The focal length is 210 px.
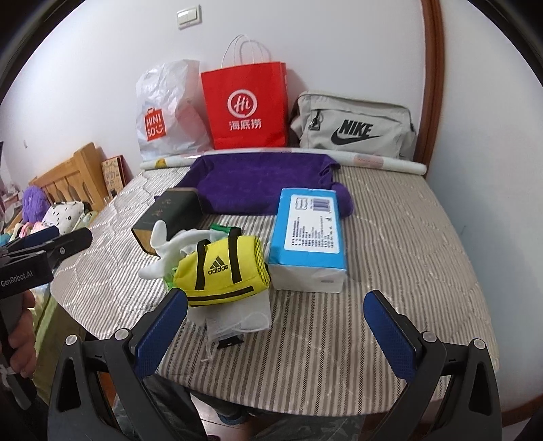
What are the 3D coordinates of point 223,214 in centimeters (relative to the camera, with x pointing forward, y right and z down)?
(39.5, -10.1, -3.1)

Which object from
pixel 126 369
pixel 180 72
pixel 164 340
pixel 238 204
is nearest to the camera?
pixel 126 369

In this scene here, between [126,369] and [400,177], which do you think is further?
[400,177]

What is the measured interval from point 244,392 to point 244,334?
0.237ft

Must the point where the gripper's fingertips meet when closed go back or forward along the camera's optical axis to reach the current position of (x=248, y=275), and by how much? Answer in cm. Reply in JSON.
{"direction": "forward", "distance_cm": 6.7}

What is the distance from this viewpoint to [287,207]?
0.991ft

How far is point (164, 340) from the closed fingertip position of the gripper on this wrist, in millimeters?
75

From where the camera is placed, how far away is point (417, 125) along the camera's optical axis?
55.6 centimetres

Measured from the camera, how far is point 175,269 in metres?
0.256

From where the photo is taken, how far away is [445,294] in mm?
231

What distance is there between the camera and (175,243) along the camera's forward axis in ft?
0.831

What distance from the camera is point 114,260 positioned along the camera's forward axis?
317mm

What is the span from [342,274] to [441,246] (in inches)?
9.69

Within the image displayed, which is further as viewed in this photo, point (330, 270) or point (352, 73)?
point (352, 73)

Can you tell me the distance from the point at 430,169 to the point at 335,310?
674 millimetres

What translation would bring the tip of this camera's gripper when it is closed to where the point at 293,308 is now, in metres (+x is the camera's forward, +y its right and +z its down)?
(0.119, 0.021, 0.061)

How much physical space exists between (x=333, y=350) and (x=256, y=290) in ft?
0.382

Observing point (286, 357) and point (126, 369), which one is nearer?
point (126, 369)

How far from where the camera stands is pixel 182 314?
97 millimetres

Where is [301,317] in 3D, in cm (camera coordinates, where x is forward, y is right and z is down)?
(24.0, 3.2, 10.6)

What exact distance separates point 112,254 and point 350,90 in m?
0.787

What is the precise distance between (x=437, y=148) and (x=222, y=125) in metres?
0.715

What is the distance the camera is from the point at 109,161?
2.438 feet

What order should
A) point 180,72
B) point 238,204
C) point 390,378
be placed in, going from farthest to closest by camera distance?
point 180,72
point 238,204
point 390,378

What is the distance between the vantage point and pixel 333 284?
242 mm

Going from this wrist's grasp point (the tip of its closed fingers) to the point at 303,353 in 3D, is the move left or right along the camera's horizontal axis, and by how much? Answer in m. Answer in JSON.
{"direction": "right", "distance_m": 0.030}

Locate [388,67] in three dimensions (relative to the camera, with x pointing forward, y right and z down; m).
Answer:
(0.444, 0.364, -0.526)
